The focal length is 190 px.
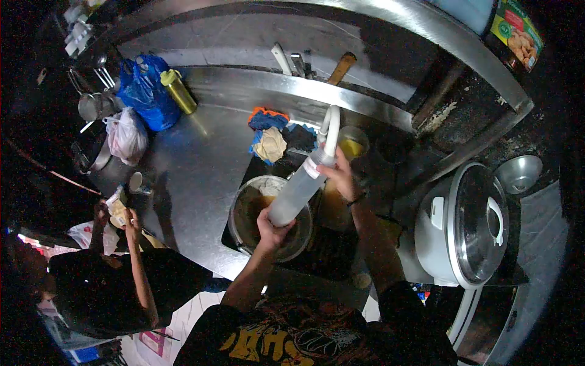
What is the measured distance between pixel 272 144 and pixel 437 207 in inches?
23.72

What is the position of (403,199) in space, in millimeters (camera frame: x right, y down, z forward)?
(408, 85, 579)

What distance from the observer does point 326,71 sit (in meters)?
0.508

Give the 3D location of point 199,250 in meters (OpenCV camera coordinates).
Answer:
(-0.318, 0.262, 0.565)

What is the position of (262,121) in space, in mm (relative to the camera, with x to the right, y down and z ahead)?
(-107, -215, 715)

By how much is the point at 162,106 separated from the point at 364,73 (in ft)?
2.561

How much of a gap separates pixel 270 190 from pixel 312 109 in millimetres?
331

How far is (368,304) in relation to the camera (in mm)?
586

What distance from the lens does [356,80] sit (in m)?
0.506

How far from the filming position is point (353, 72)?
1.615 ft

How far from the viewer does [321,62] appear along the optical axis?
48.4 centimetres

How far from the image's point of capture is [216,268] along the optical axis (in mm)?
550

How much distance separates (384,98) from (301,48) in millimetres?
305

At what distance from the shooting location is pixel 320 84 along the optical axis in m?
0.553

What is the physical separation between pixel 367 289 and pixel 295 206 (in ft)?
1.444

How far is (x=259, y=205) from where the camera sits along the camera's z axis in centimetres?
69.2

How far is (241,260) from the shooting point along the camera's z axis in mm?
557
